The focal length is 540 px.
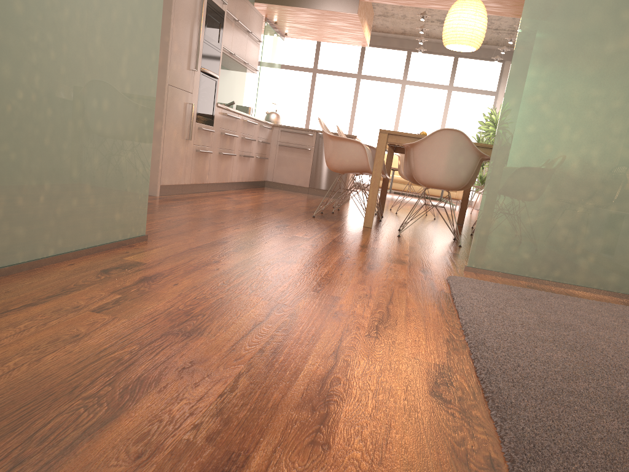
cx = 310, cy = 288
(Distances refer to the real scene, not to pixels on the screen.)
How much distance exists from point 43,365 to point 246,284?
99 cm

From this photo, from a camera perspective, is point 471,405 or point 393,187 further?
point 393,187

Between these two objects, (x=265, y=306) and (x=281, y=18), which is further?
(x=281, y=18)

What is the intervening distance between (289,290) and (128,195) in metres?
0.88

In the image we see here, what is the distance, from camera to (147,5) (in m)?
2.23

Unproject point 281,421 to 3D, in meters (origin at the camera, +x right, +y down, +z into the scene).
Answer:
(-0.06, 0.25, 1.04)

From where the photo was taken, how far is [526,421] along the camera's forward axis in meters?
1.15

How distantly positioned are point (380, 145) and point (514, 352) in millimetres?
3149

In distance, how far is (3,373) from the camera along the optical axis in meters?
1.06

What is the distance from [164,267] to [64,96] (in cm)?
69

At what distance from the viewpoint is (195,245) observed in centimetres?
266

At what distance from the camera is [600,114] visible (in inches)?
112

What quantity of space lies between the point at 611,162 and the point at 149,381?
275 centimetres

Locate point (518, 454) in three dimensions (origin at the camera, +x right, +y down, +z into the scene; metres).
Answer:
(0.39, 0.31, 1.01)

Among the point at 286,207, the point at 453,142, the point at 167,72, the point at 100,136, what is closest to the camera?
the point at 100,136

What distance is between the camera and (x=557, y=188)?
2.96 m

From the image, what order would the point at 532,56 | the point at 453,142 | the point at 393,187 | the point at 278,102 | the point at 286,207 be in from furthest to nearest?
the point at 278,102, the point at 393,187, the point at 286,207, the point at 453,142, the point at 532,56

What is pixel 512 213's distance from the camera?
9.91ft

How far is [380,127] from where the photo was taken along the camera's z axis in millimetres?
12352

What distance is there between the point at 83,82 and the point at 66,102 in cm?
12

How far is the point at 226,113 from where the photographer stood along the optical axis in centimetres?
568

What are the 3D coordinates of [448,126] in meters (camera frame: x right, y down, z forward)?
(3.07, -3.62, 12.09)

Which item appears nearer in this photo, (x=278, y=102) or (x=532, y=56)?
(x=532, y=56)
